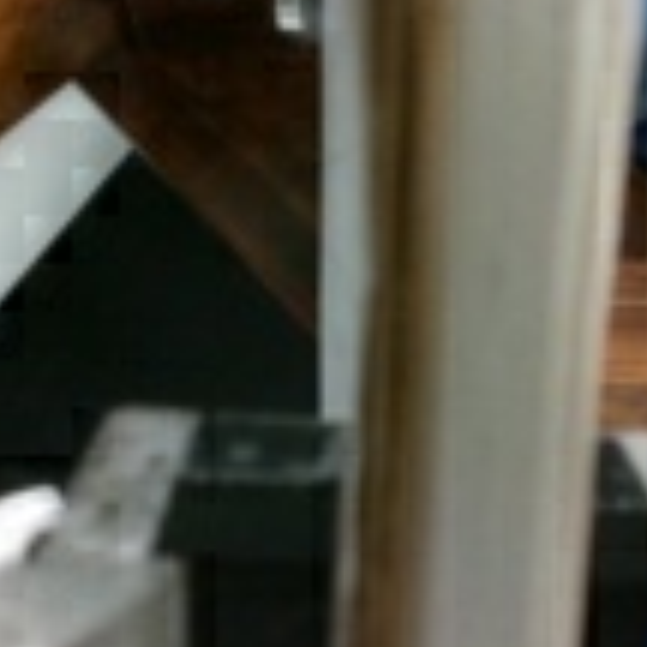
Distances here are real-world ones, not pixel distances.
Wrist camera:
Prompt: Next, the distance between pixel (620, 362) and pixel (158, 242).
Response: ~0.374 m

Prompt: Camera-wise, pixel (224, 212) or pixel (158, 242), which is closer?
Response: Pixel (224, 212)

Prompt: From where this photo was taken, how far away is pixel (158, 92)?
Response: ~0.399 m

